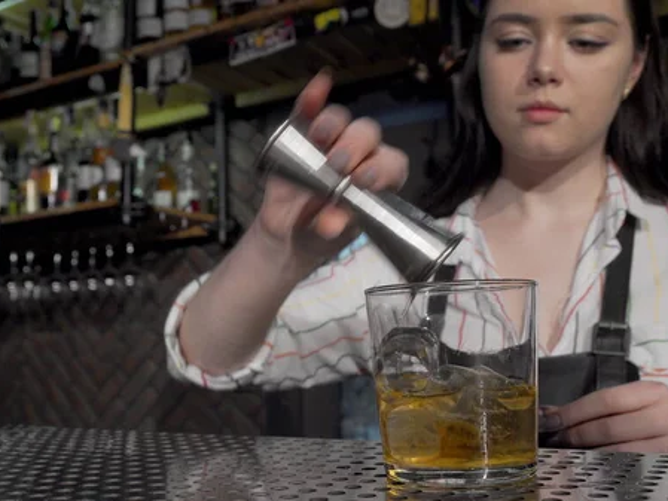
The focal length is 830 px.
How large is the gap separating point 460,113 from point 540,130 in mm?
361

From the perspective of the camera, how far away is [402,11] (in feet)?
7.19

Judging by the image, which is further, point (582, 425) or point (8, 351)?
point (8, 351)

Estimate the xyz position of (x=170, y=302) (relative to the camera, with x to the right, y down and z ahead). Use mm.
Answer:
(-626, 199, 3163)

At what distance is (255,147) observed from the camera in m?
3.03

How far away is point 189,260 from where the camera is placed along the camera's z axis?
3137mm

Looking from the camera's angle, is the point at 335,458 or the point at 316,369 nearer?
the point at 335,458

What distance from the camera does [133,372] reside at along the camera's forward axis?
3.26 meters

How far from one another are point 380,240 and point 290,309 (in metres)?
0.74

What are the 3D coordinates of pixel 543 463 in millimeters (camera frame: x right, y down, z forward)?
(159, 161, 625)

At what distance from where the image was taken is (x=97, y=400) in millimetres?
3374

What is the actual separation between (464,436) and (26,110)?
3.20 m

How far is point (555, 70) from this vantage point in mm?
1298

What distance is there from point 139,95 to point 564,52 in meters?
2.14

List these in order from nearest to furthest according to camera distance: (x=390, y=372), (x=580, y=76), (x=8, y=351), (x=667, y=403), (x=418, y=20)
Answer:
(x=390, y=372) → (x=667, y=403) → (x=580, y=76) → (x=418, y=20) → (x=8, y=351)

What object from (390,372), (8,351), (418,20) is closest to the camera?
(390,372)

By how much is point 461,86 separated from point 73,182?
2.01 m

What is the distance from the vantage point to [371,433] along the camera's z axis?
8.14 feet

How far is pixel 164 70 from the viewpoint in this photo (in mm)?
2678

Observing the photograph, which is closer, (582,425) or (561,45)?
(582,425)

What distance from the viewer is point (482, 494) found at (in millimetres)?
504

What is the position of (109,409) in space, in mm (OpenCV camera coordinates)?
(-903, 640, 3324)

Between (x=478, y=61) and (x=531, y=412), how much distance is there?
1.14 meters
